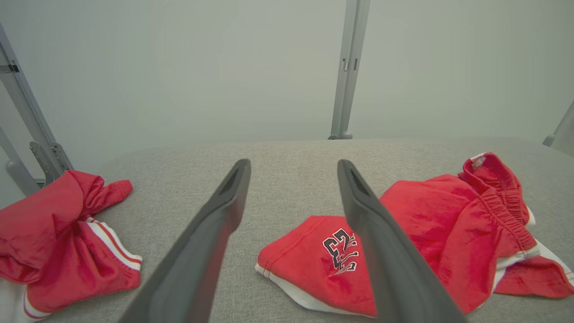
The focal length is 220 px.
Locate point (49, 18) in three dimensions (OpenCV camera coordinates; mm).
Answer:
(-633, -366, 541)

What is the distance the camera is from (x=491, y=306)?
199 mm

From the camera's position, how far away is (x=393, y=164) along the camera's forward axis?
39.1 centimetres

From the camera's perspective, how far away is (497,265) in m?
0.209

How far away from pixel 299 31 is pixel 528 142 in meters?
0.666

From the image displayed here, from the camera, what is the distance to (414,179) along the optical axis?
1.155 ft

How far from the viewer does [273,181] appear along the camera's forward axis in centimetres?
34.1

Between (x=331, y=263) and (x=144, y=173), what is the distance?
0.333 meters

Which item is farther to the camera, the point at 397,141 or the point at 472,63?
the point at 472,63

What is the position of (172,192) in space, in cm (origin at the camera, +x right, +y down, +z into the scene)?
(-16.8, 5.5, 32.3)

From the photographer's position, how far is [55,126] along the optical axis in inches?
27.10

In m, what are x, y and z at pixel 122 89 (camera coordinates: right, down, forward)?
(-0.501, -0.201, 0.657)

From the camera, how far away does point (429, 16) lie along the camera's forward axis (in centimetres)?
64.4

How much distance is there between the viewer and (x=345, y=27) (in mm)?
637

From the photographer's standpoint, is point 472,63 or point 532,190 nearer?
point 532,190

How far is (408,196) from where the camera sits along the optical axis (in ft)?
0.855

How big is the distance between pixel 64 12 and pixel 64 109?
0.947ft

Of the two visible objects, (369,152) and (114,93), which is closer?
(369,152)

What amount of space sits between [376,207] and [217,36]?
683mm

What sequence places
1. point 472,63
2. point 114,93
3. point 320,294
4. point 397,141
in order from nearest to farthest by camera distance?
point 320,294, point 397,141, point 114,93, point 472,63

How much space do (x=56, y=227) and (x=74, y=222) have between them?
40 millimetres

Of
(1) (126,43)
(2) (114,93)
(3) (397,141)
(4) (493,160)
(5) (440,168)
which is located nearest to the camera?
(4) (493,160)

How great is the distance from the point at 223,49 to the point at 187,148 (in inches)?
13.79
